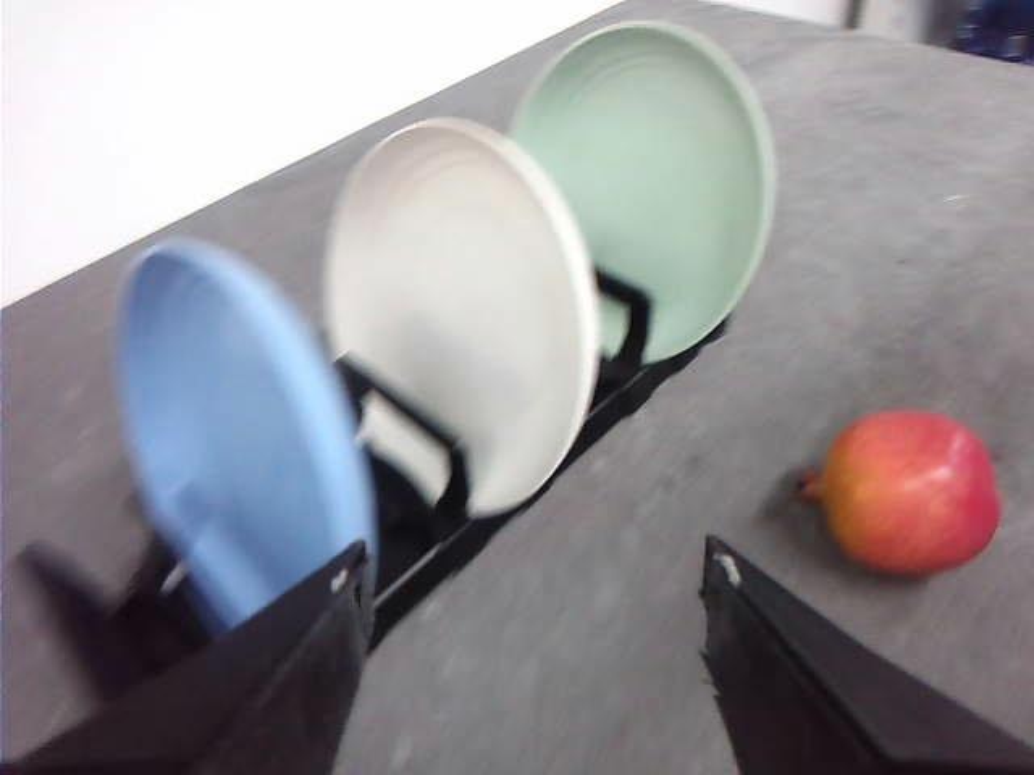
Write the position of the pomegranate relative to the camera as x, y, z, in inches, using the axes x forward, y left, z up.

(13.3, -6.7, -1.9)

